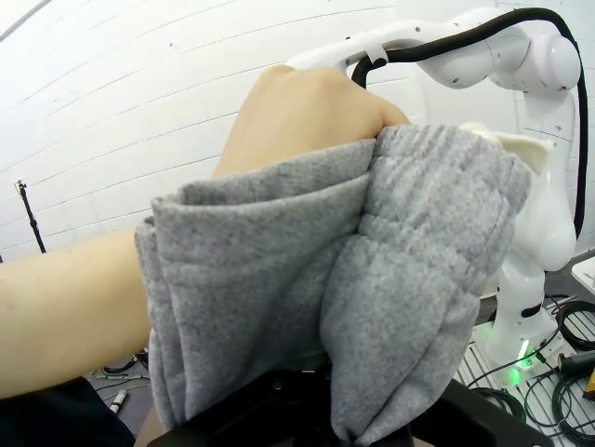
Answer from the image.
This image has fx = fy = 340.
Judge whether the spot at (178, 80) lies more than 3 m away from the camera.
No.
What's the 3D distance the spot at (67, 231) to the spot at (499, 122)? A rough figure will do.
2.6 m.
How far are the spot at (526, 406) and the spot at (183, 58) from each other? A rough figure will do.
1.9 m.
